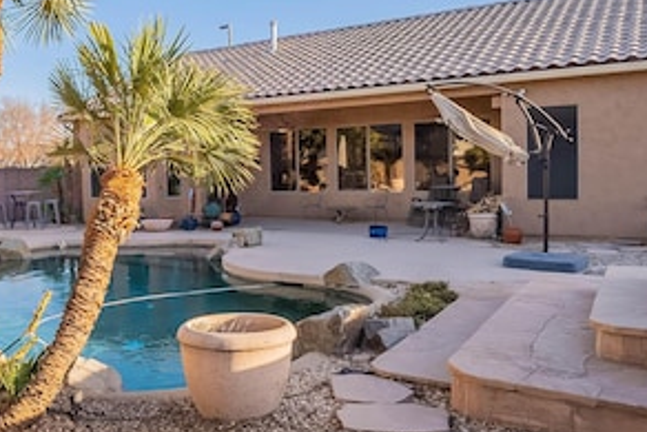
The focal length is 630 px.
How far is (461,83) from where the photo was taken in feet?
41.3

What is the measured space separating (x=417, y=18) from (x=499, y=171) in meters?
6.58

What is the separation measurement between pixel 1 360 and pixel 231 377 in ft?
5.27

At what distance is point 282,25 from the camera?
19.9 meters

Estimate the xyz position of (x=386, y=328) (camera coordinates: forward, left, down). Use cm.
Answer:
(618, -51, 101)

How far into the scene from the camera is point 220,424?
13.6 feet

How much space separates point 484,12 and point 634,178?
7878 mm

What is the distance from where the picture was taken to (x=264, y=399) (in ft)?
13.8

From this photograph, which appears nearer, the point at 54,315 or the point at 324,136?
the point at 54,315

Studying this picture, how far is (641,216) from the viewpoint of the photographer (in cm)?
1247

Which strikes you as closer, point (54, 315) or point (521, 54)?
point (54, 315)

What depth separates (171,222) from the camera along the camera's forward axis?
15864mm

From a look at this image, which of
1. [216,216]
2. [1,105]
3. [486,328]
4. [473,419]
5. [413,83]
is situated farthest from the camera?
[1,105]

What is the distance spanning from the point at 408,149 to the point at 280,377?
12.3 metres

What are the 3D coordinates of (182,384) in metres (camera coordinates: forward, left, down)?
(6.21, 1.42, 1.64)

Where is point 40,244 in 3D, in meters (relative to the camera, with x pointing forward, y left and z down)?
(13.26, 6.35, 0.66)

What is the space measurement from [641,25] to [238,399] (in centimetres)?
1292

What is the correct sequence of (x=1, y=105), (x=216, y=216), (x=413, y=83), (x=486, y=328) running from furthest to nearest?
(x=1, y=105) → (x=216, y=216) → (x=413, y=83) → (x=486, y=328)

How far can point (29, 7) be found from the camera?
4152 mm

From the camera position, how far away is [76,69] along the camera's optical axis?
12.3ft

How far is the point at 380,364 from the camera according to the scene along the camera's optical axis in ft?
17.4

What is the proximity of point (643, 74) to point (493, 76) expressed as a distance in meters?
2.39

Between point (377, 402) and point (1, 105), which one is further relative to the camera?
point (1, 105)
